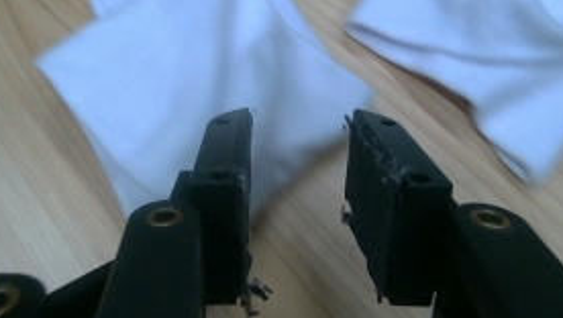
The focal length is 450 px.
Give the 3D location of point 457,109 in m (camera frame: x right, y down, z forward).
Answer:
(0.062, -0.018, 0.160)

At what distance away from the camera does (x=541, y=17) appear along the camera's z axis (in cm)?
14.6

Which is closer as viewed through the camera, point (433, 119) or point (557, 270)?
point (557, 270)

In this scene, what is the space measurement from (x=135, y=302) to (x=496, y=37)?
14.4cm

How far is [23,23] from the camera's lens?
16.5 cm

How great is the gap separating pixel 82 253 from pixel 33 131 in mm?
48

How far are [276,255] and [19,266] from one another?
78mm

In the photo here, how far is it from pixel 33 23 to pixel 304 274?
0.456 feet

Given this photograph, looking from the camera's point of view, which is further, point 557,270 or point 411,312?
point 411,312

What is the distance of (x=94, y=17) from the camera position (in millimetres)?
167

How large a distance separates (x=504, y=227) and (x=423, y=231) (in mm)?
12

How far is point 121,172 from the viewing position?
0.401 ft

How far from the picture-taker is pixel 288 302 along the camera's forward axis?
13.2 cm

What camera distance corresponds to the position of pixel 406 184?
0.244ft

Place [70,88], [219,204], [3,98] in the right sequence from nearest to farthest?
[219,204]
[70,88]
[3,98]

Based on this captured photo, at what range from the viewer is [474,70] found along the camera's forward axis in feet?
0.500

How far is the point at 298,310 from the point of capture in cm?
13.2

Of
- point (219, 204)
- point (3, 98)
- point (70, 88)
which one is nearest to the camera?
point (219, 204)

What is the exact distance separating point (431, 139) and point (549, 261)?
9.6 centimetres

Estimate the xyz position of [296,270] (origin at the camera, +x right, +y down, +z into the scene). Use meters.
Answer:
(0.004, 0.033, 0.136)

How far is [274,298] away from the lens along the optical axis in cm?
13.3

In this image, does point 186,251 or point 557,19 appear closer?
point 186,251

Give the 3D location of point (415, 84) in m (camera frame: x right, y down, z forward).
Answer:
(0.048, -0.027, 0.163)
